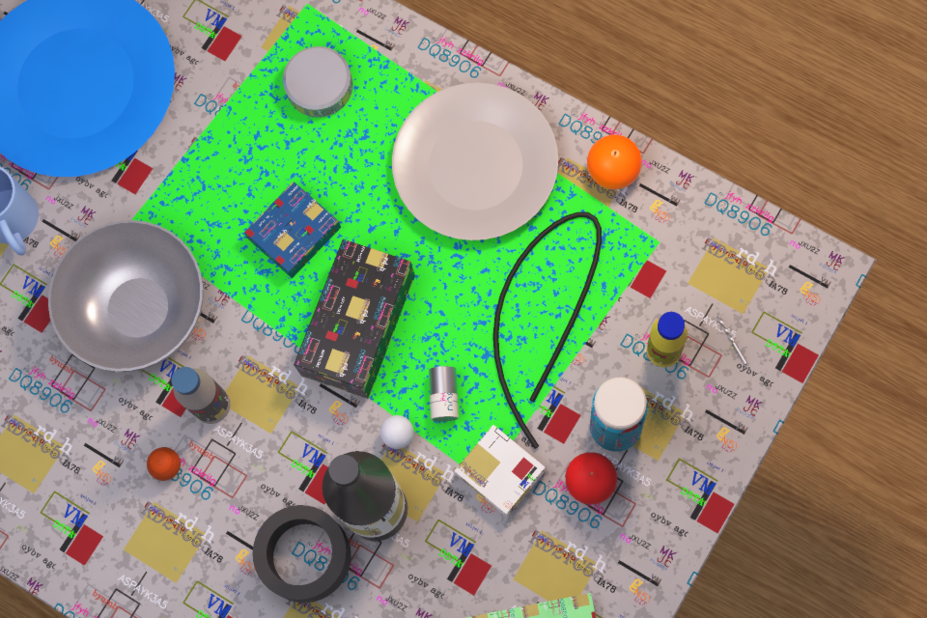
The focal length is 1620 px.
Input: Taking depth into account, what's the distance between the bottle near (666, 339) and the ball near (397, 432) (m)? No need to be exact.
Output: 0.3 m
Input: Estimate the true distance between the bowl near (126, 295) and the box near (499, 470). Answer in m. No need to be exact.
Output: 0.5 m
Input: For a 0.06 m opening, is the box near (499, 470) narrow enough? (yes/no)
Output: no
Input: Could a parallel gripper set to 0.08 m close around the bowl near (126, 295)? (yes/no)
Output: no
